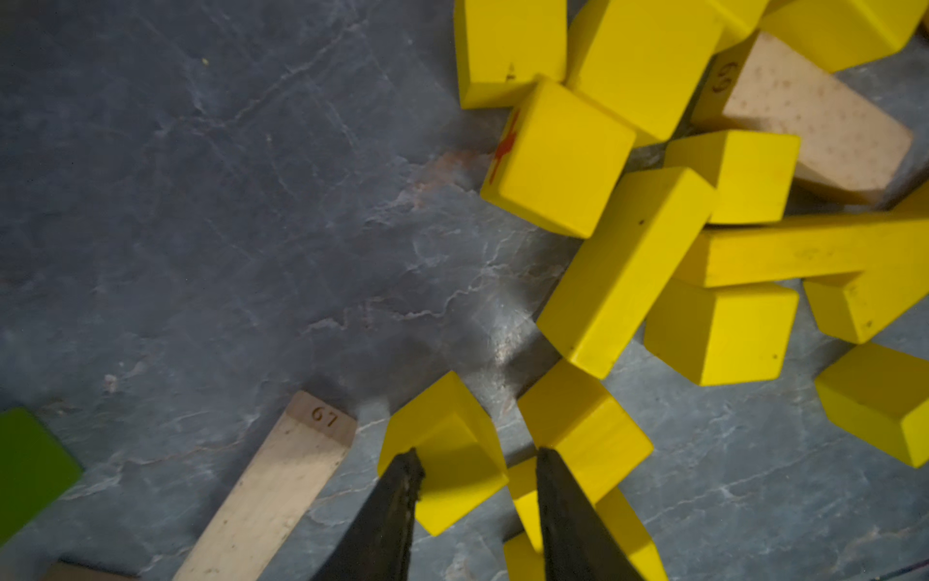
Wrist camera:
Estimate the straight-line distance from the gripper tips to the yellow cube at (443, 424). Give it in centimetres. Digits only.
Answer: 1.4
